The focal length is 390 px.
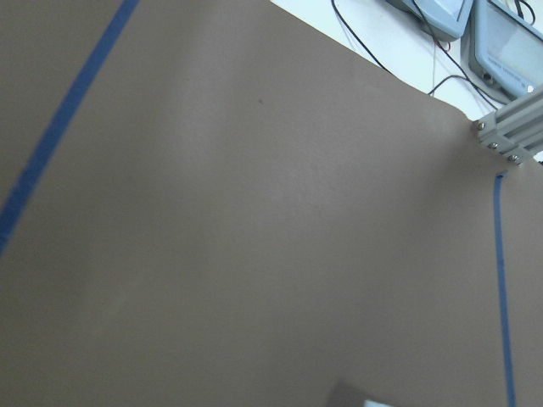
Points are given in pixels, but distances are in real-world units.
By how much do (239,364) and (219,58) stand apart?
0.24 metres

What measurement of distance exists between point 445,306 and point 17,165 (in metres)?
0.34

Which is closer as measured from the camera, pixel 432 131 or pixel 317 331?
pixel 317 331

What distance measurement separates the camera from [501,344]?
0.35 metres

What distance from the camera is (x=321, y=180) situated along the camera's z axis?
13.01 inches

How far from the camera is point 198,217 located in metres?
0.27

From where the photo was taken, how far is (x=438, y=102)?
43.6cm

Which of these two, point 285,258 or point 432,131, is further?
point 432,131

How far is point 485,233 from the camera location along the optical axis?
39.8 cm

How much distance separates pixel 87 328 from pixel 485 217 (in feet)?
1.24

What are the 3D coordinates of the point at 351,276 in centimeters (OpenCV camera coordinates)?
(6.2, 5.6, 30.9)

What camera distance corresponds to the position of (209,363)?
0.793 feet

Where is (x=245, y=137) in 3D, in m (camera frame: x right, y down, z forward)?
(-0.021, -0.054, 0.311)

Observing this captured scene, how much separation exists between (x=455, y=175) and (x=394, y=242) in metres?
0.12

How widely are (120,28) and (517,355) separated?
1.434ft

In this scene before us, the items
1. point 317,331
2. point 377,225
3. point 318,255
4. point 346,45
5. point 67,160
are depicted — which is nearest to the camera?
point 67,160

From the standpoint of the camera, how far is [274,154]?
31.8cm

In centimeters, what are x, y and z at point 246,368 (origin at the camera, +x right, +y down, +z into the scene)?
(-1.6, 10.3, 25.0)

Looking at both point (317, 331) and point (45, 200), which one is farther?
point (317, 331)

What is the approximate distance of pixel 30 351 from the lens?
0.675ft

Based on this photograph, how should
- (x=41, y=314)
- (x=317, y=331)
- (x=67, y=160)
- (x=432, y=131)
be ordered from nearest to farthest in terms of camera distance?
(x=41, y=314)
(x=67, y=160)
(x=317, y=331)
(x=432, y=131)

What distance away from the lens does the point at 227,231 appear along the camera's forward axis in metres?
0.28

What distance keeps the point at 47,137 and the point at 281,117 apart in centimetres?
17.6
